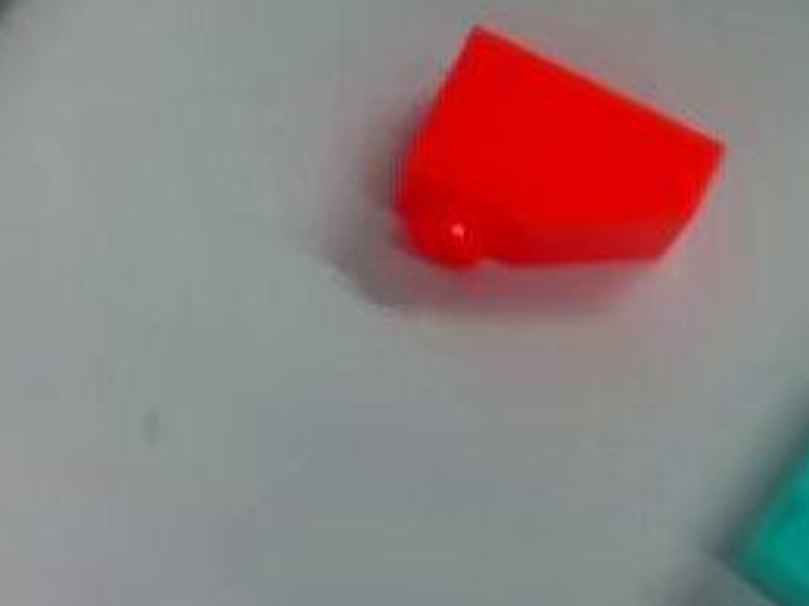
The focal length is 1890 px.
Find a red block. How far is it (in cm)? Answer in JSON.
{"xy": [536, 169], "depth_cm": 20.7}
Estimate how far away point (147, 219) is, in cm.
21.5
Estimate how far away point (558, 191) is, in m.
0.21
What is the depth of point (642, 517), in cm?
21.2
